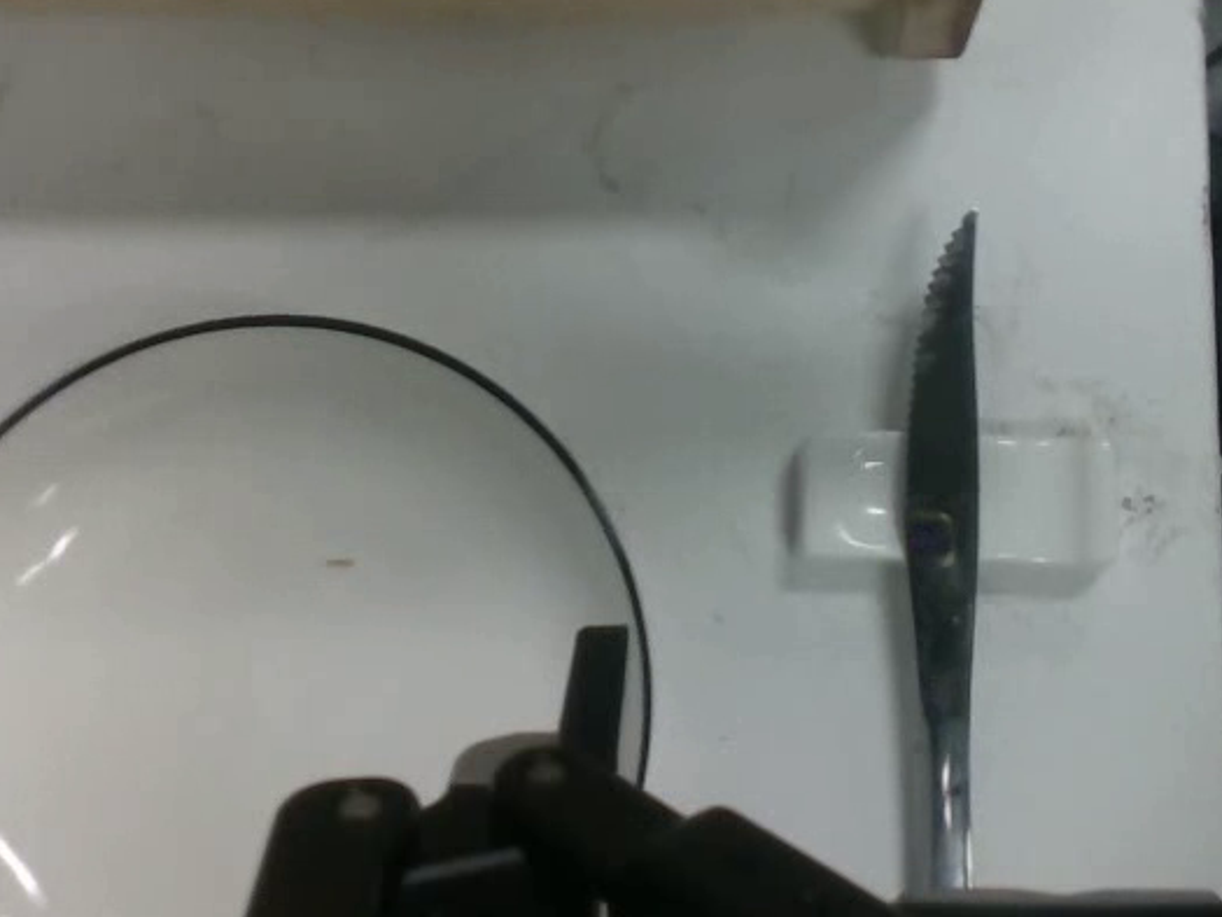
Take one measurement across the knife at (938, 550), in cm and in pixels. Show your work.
True size ≈ 1.6 cm
Endpoints: (903, 550), (978, 550)
Size in pixels = 978 − 903 = 75 px
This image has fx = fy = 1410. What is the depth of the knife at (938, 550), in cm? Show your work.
Depth = focal length × true size ÷ size in pixels = 1410 × 1.6 ÷ 75 = 30.1 cm
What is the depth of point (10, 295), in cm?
35.3
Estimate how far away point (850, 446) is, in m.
0.317
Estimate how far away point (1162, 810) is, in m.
0.314
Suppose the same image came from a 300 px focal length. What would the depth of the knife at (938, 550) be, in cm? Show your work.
Depth = focal length × true size ÷ size in pixels = 300 × 1.6 ÷ 75 = 6.4 cm
